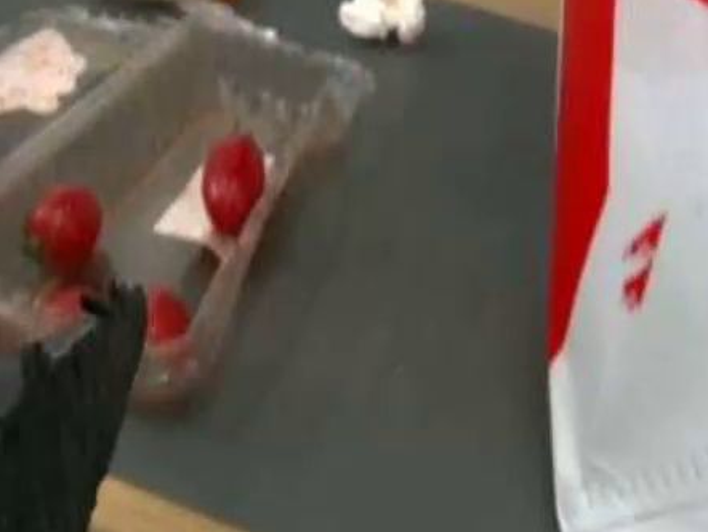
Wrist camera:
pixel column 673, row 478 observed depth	8.9 in
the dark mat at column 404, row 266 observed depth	13.4 in
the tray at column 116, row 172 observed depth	13.5 in
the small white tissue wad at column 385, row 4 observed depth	19.4 in
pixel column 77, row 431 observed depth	4.0 in
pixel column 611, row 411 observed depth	9.1 in
